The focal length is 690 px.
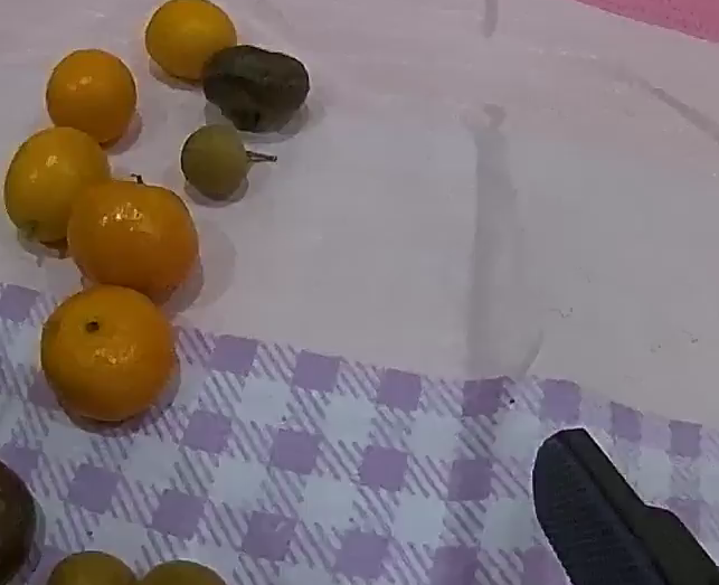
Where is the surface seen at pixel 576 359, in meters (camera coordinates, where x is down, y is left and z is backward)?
(0.022, -0.070, -0.214)

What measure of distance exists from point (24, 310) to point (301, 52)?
168 millimetres

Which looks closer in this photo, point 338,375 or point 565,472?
point 565,472

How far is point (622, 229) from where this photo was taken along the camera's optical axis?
0.816ft

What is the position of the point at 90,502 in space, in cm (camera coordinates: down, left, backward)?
(6.0, 7.3, -17.4)

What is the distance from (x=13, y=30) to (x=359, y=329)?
0.237 meters

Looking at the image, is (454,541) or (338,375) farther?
(338,375)

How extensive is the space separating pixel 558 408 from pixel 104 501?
13.3 centimetres

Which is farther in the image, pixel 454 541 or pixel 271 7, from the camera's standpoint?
pixel 271 7

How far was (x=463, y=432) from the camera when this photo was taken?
0.651 feet

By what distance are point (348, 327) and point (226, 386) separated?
0.042 metres

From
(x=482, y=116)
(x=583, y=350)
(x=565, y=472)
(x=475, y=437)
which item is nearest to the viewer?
(x=565, y=472)

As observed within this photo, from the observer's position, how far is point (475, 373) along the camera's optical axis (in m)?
0.210

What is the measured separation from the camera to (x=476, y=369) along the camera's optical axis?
210 millimetres

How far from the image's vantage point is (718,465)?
0.641 feet

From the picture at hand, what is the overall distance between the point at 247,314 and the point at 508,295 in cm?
8.6

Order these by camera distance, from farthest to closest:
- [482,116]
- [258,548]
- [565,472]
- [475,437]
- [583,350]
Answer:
[482,116]
[583,350]
[475,437]
[258,548]
[565,472]

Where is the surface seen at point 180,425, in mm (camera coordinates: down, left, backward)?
(39, 51, -191)

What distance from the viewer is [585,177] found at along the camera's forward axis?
0.861 ft

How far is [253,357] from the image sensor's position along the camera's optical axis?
20.7 centimetres

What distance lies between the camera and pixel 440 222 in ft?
0.801

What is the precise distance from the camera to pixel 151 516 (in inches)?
6.89

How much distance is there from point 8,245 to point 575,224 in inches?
8.13
